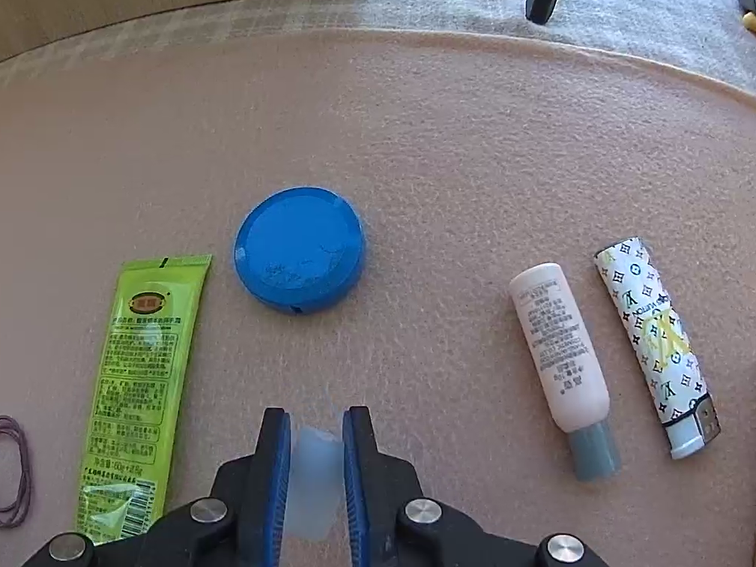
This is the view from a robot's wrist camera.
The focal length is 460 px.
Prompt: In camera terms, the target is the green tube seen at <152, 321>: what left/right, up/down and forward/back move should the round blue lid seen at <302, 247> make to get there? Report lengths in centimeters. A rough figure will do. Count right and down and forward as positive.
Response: (-6, 3, 1)

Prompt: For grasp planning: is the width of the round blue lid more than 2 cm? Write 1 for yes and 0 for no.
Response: 1

